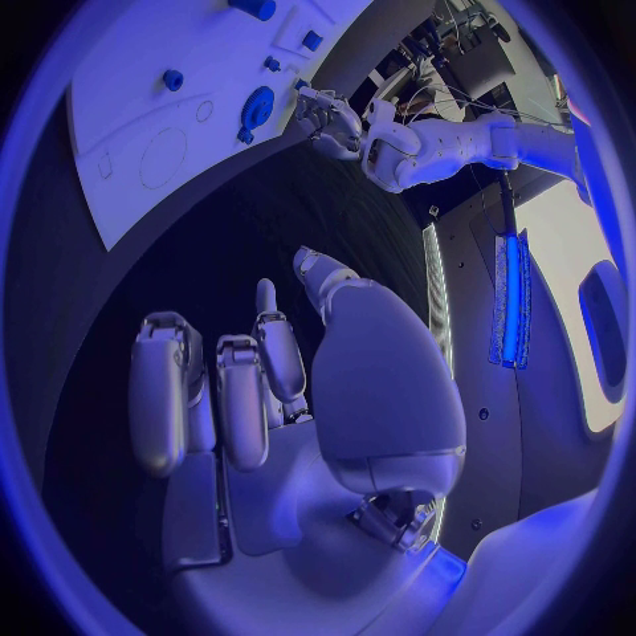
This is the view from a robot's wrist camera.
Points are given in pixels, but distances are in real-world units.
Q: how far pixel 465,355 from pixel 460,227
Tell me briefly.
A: Around 1.59 metres, point to point.
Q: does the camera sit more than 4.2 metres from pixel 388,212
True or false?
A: false
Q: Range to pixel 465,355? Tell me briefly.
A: Roughly 1.19 metres from the viewpoint.
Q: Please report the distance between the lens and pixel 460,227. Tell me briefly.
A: 1.85 metres, roughly.
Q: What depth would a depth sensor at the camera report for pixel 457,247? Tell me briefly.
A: Estimated at 1.77 metres.
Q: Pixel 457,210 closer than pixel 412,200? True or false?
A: true
